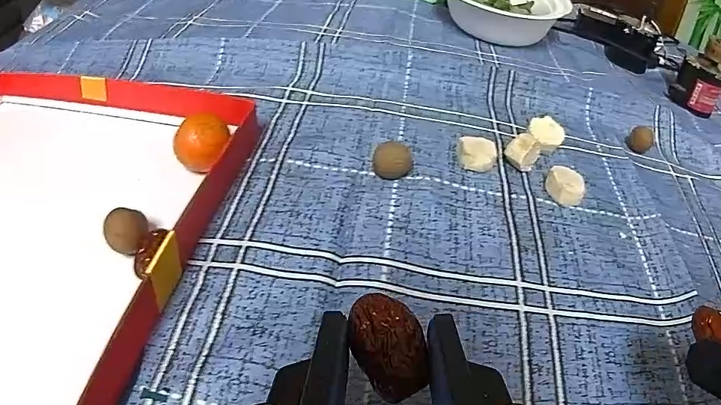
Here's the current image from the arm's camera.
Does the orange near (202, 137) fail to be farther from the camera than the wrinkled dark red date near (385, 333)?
no
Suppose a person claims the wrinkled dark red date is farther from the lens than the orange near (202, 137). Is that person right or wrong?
wrong
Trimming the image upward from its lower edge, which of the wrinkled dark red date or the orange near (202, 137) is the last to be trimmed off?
the orange
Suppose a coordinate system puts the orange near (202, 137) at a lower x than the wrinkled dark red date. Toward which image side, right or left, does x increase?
right
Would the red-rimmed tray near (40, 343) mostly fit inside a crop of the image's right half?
no
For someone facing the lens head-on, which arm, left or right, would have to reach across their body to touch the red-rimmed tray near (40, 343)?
left
